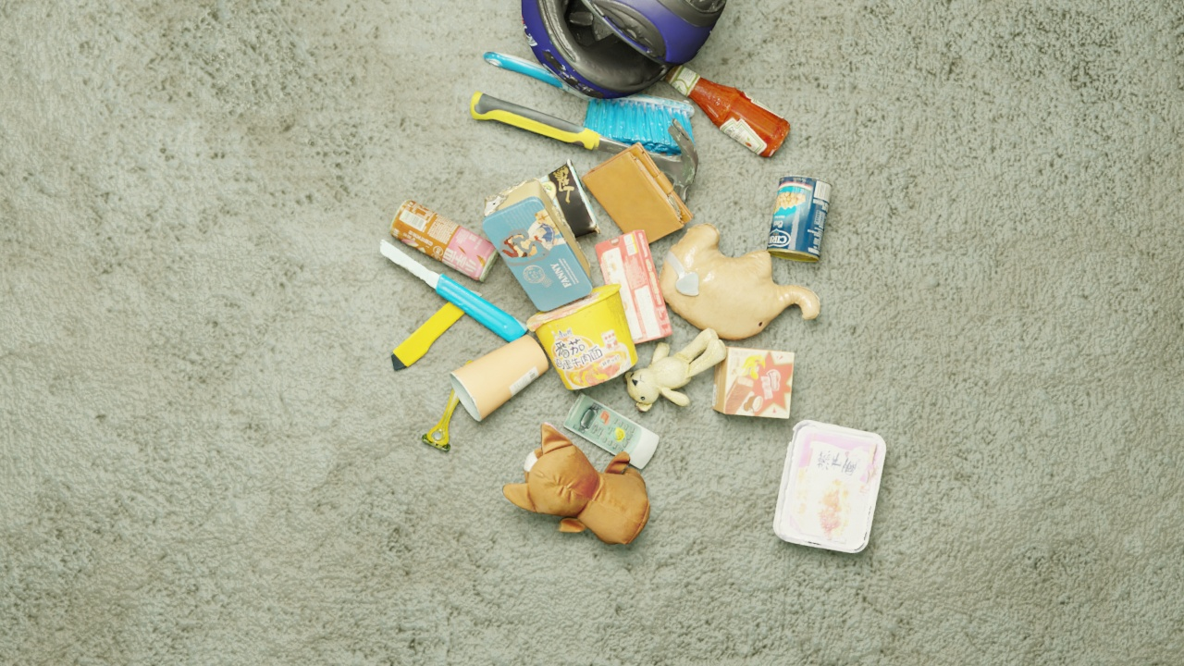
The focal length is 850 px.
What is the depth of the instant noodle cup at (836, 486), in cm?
121.6
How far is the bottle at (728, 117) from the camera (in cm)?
120.3
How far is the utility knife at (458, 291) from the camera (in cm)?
118.5
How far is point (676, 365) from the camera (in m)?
1.153
